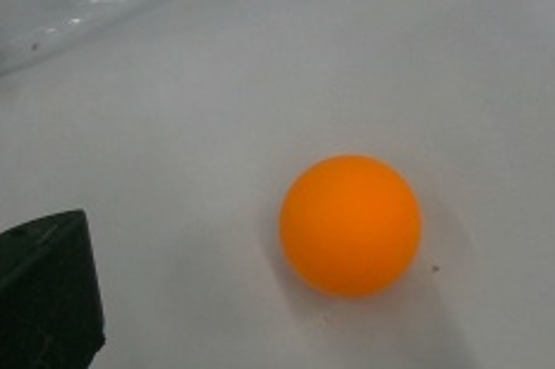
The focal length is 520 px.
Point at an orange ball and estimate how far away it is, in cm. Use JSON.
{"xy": [350, 207], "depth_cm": 13.4}
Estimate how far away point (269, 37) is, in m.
0.194
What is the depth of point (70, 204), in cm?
17.5
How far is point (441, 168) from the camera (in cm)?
17.6
